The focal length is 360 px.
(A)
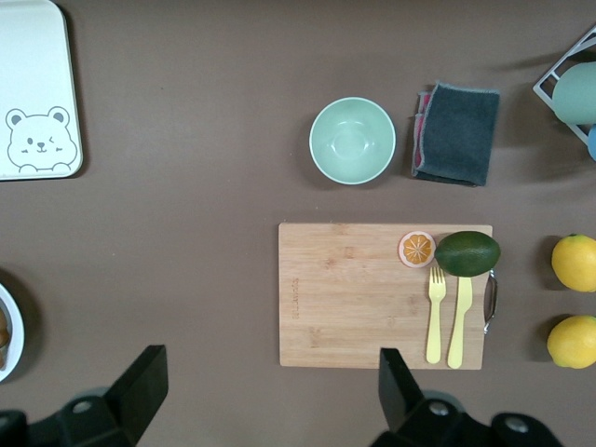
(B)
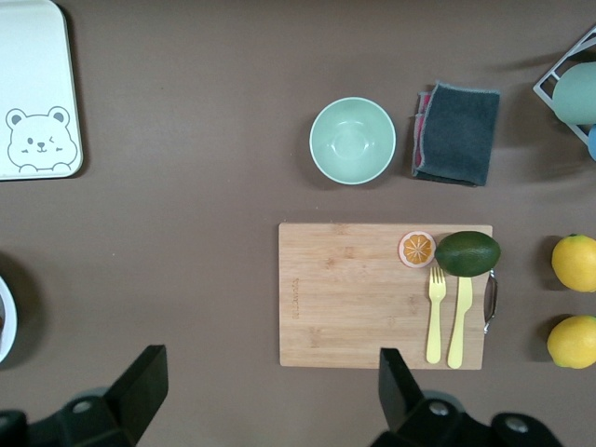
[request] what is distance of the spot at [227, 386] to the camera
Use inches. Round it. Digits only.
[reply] 24
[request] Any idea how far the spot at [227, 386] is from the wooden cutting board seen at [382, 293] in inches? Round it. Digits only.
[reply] 12
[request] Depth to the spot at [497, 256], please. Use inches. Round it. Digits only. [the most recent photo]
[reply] 20
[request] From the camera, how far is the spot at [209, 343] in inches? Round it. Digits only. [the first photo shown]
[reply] 24
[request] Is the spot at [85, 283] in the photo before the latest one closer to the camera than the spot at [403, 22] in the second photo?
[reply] No
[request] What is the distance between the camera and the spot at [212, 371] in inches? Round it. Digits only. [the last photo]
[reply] 24
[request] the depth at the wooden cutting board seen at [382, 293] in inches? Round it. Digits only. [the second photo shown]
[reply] 22
